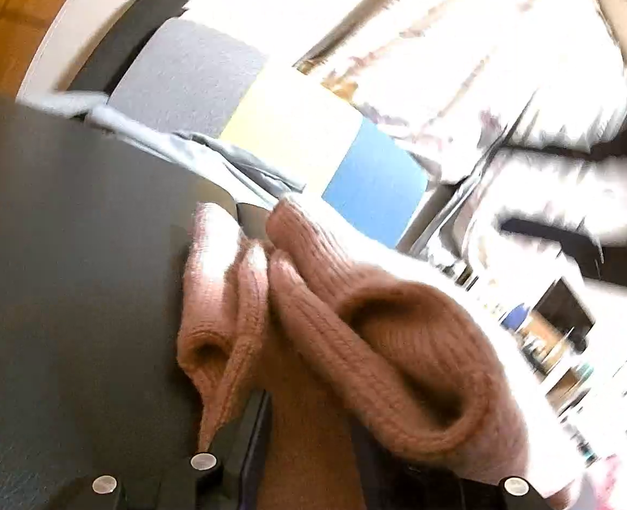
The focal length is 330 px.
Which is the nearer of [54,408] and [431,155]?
[54,408]

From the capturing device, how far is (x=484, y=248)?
166.9 cm

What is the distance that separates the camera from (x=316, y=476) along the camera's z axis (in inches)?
3.37

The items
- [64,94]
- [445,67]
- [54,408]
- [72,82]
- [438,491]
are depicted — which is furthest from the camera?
[445,67]

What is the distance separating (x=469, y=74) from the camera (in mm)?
1208

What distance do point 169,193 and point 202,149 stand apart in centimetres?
53.3

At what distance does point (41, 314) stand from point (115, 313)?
42 mm

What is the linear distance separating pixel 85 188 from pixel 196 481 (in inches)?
10.71

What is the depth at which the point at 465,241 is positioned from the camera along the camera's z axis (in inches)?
61.10

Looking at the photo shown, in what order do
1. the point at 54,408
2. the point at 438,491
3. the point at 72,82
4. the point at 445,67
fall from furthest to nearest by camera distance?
the point at 445,67
the point at 72,82
the point at 54,408
the point at 438,491

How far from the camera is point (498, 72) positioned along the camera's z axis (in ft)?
3.973

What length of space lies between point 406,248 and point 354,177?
2.050ft

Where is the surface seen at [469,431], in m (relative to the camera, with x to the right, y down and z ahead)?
(0.038, 0.040, 0.064)

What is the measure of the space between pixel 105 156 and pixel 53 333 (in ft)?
0.995

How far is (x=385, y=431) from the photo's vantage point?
0.075 meters

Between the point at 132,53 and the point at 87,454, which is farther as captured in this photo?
the point at 132,53

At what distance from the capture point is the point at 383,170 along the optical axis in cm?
120.6

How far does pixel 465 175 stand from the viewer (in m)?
1.434

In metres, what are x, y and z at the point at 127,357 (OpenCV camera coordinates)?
(-0.085, 0.043, 0.128)

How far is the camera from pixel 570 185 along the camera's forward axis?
61.55 inches

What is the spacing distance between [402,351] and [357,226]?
1.134m

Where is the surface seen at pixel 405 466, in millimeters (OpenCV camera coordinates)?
(24, 52, 69)

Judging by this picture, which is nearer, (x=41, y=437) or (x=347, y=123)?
(x=41, y=437)
